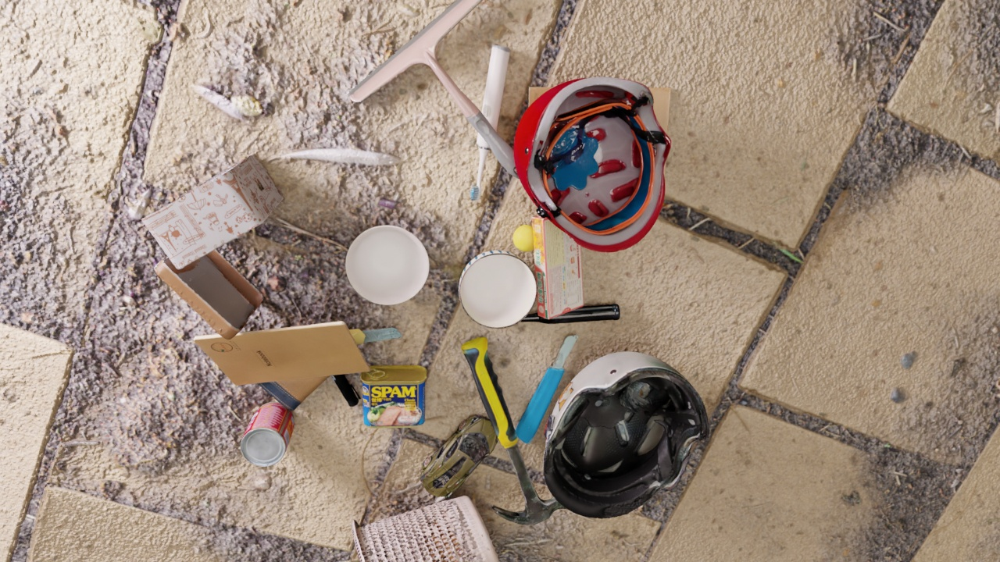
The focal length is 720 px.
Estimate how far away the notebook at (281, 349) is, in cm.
102.1
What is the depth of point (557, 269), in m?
1.067
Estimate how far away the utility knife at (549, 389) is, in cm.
116.4
